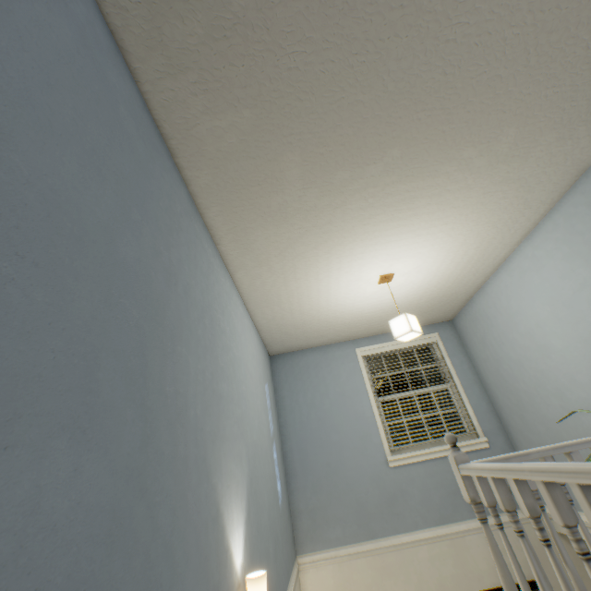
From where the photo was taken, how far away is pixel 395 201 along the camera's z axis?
7.29ft

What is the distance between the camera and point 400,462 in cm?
377

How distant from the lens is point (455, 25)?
1.33 metres

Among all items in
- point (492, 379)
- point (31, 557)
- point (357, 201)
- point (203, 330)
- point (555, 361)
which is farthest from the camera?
point (492, 379)

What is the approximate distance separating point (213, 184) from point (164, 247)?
2.36 feet

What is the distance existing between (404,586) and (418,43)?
15.6 ft

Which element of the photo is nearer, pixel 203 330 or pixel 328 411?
pixel 203 330

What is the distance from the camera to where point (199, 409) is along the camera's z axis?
52.1 inches

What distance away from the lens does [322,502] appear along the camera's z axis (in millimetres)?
3645

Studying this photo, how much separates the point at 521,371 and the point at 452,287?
119 centimetres

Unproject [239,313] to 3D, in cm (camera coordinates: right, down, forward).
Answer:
(-52, 17, 276)

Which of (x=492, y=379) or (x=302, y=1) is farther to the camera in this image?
(x=492, y=379)

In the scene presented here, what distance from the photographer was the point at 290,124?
1585 millimetres

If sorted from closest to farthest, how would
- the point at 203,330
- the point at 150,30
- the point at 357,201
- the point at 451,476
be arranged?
the point at 150,30, the point at 203,330, the point at 357,201, the point at 451,476

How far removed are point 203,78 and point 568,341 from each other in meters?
3.53

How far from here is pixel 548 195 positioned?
2465 mm

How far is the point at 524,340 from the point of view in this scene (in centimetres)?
324

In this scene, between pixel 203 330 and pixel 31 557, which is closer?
pixel 31 557

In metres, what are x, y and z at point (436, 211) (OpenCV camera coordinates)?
(1.14, -0.68, 2.39)

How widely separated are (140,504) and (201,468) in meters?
0.47

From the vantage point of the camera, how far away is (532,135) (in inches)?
75.6

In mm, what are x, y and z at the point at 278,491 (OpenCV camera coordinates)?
(-173, 1992, 3000)

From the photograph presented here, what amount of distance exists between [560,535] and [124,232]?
5.14 m
